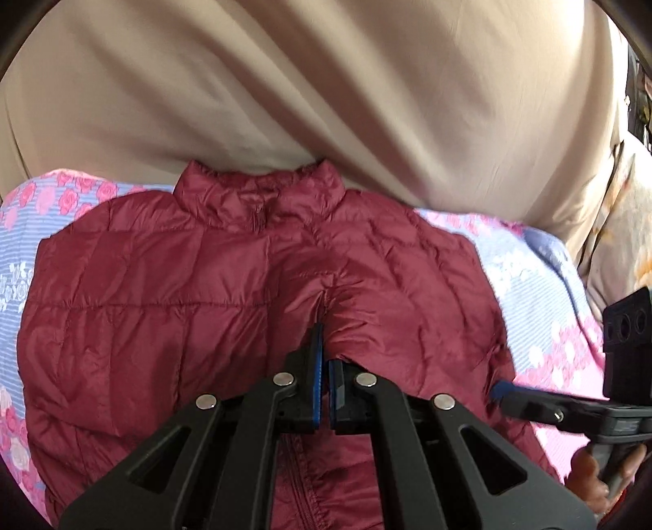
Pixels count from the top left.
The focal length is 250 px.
Which one is closer up, the point at 303,122 or the dark red quilted puffer jacket @ 171,285?
dark red quilted puffer jacket @ 171,285
Which one is closer up, the beige draped cloth @ 326,90 or the point at 421,148?
beige draped cloth @ 326,90
Which one is closer up, the point at 287,414 or the point at 500,192?
point at 287,414
Which one is closer up, the point at 175,131 or the point at 515,276?
point at 175,131
depth of the point at 533,273
Answer in centimeters. Number only.
33.8
Could you tell me how far apart the point at 533,273 and the point at 500,192 really are, in centimeters? Number only.
16.0
Give the 3D distance separating the beige draped cloth @ 326,90 and the point at 303,122. Answer in centimeters. Number only.
4.3
